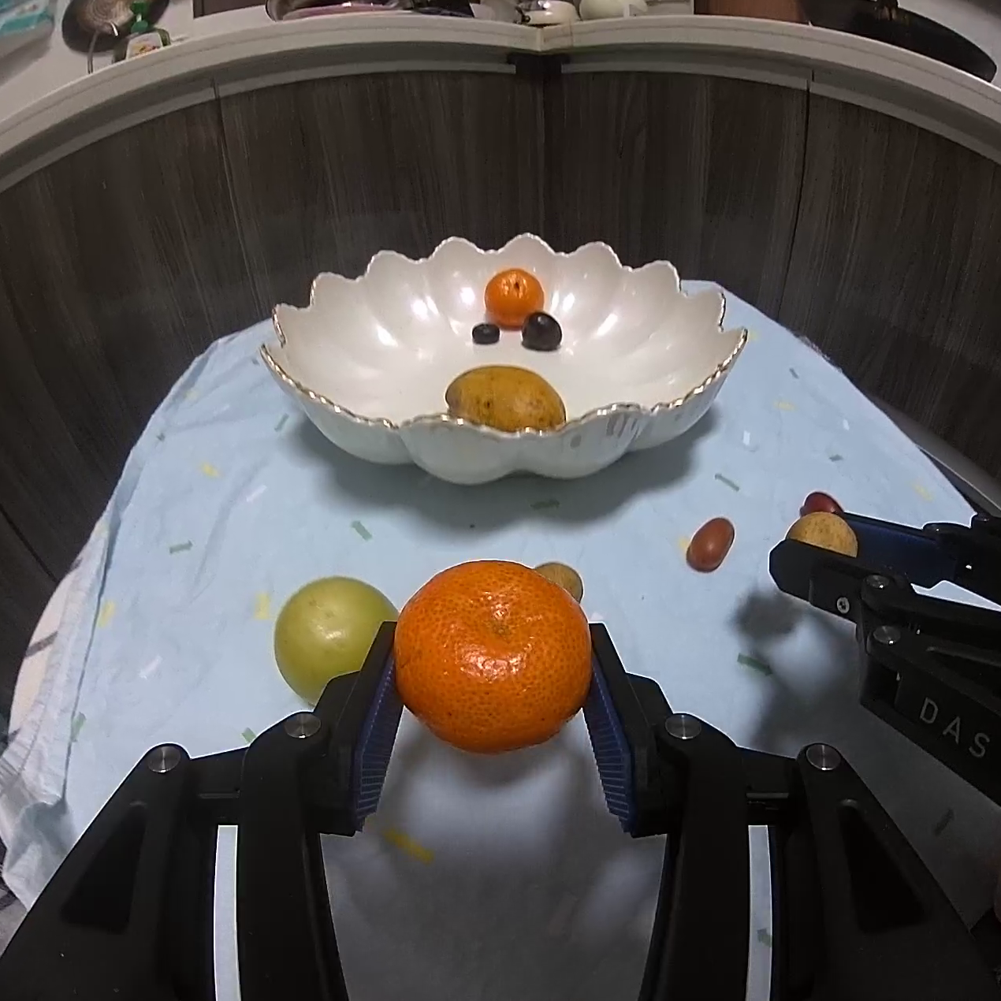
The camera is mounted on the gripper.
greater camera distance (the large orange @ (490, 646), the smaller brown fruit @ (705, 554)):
the smaller brown fruit
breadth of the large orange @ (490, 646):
4.2 cm
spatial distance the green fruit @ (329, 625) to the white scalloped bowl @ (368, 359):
23.4 cm
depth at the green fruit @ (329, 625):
14.2 cm
